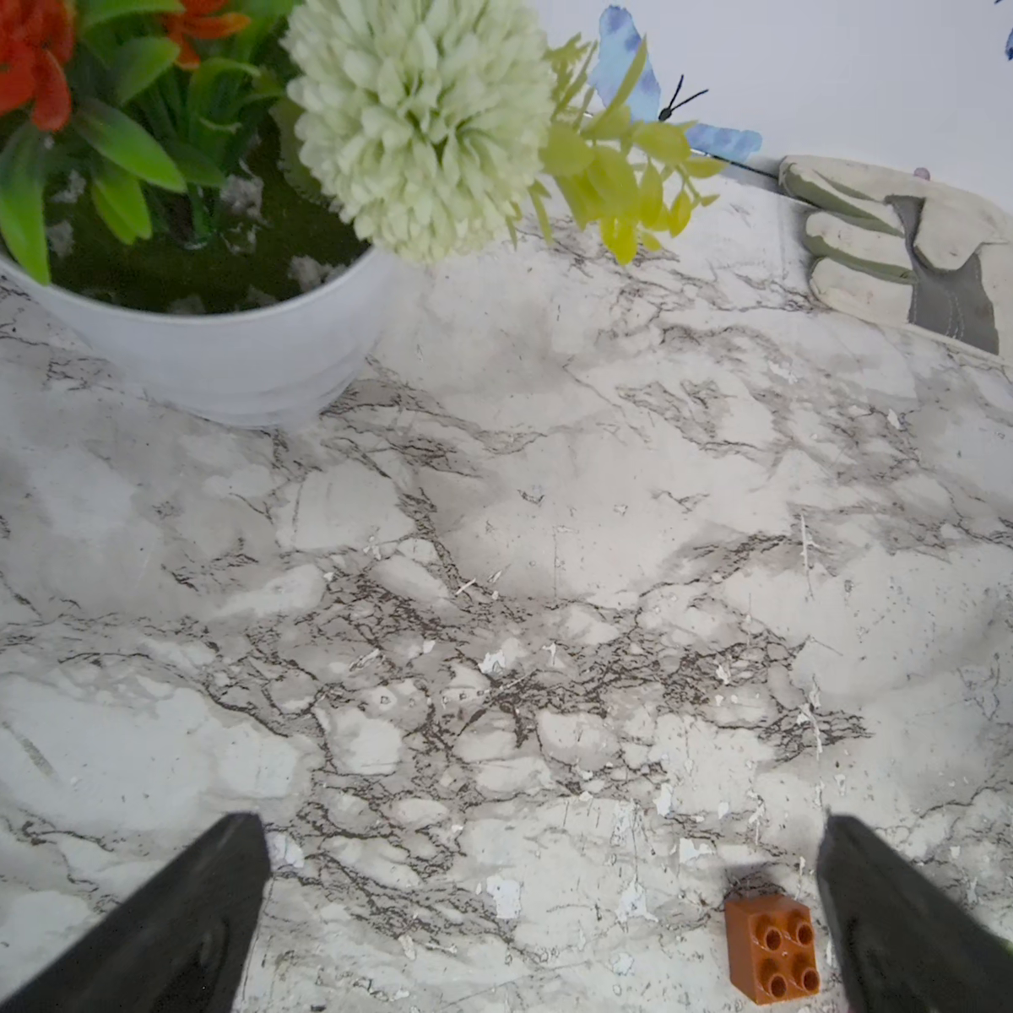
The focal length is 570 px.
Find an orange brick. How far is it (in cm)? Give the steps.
Location: (773, 948)
Endpoints: (728, 953), (815, 944)
Apparent span = √((815 − 728)² + (953 − 944)²) = 87 px
True span ≈ 3.7 cm
Distance from the camera = focal length × true span / apparent span = 570 × 3.7 / 87 = 24.2 cm
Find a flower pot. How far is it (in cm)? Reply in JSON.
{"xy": [206, 349], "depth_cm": 15.9}
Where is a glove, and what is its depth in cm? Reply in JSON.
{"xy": [941, 255], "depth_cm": 40.6}
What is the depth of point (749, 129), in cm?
39.8
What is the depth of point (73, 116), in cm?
11.8
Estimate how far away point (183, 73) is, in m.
0.132
